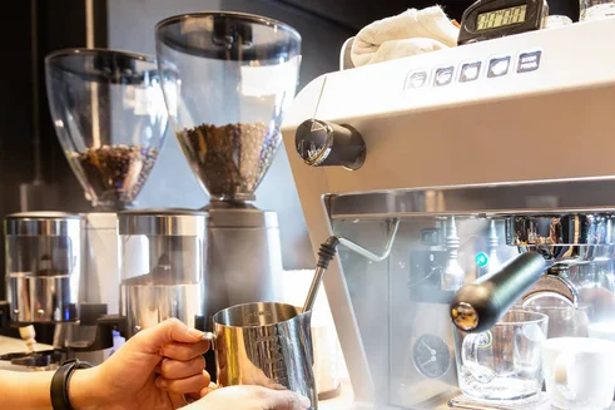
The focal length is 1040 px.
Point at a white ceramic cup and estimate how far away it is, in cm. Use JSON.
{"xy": [580, 373], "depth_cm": 107.8}
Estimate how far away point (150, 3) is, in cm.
190.1
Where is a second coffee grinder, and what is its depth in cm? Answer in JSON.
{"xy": [232, 138], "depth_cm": 161.7}
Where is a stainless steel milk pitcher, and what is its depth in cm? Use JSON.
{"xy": [267, 350], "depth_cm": 99.8}
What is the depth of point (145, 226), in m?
1.435
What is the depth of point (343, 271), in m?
1.187
